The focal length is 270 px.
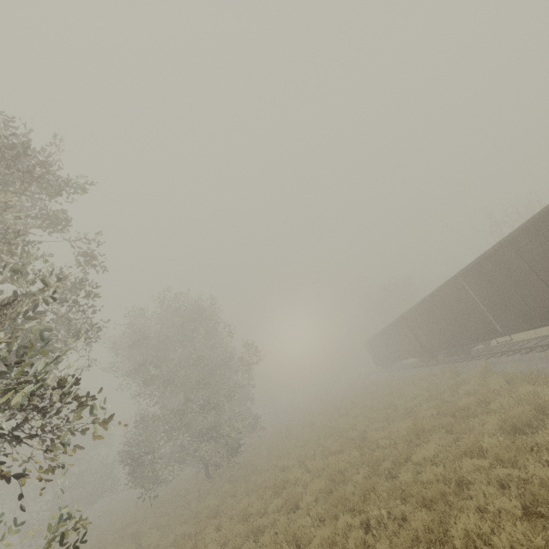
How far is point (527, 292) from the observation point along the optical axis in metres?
11.3

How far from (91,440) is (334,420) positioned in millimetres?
30113

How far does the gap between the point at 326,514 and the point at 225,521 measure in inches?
246

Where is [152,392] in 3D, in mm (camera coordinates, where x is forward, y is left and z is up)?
(19938, 8878, -8567)

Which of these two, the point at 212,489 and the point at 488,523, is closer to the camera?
the point at 488,523

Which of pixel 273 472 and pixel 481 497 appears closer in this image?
pixel 481 497

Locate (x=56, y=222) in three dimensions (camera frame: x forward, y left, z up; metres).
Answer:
(9.19, 7.31, 1.74)

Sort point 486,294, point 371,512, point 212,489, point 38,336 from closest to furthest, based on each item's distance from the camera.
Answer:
point 371,512 → point 38,336 → point 486,294 → point 212,489

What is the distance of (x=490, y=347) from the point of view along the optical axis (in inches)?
741

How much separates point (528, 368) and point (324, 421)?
50.6 feet

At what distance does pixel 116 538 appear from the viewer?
54.2 feet

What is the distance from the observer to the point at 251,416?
1264 inches

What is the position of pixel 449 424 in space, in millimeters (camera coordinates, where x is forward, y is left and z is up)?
(10188, -6479, -5555)

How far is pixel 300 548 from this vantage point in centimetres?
700

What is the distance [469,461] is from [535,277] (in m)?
8.11

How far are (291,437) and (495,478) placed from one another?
18717 mm

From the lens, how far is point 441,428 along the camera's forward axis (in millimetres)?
10398

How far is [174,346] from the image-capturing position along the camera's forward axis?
853 inches

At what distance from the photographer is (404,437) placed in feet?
34.3

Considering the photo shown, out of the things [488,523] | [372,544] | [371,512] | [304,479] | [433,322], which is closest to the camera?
[488,523]

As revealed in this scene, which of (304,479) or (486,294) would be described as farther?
(486,294)
